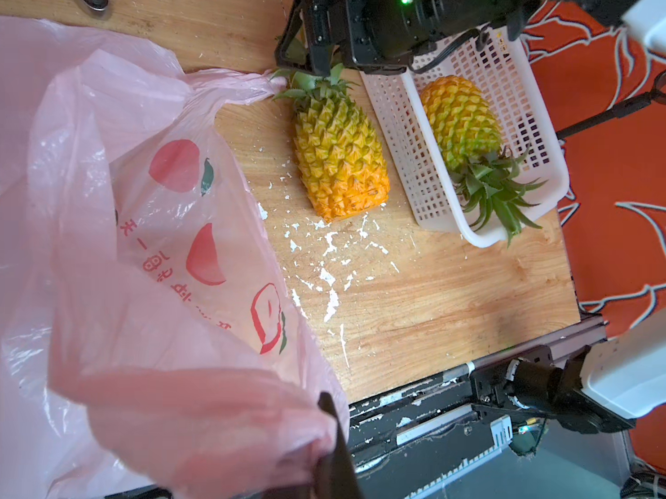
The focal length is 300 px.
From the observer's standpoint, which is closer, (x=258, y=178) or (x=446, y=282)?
(x=258, y=178)

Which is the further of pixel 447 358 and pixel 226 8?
pixel 447 358

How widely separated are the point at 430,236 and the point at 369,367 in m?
0.206

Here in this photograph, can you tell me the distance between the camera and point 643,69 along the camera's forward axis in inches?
23.41

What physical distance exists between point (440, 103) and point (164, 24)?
349mm

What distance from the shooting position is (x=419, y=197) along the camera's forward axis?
16.49 inches

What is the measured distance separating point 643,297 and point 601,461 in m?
0.301

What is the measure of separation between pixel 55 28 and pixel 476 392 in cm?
66.3

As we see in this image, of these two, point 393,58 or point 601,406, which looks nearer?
point 393,58

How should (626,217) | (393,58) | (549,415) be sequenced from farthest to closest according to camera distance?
1. (626,217)
2. (549,415)
3. (393,58)

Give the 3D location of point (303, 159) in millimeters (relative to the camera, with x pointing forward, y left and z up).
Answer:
(337, 34, 97)

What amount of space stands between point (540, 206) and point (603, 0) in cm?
33.2

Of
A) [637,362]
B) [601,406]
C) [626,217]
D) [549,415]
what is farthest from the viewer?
[626,217]

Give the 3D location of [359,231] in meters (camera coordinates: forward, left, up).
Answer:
(0.416, -0.035, 0.024)

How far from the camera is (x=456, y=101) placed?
0.396m

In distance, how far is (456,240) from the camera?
19.81 inches

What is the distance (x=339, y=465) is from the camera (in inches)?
2.70

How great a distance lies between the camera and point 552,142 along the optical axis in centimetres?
48.7

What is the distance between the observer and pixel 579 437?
1.934 ft

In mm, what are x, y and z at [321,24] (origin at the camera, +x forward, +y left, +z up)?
(236, 10, 169)

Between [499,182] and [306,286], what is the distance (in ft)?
0.865

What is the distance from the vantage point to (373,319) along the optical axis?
41.0 cm

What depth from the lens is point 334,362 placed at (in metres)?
0.374
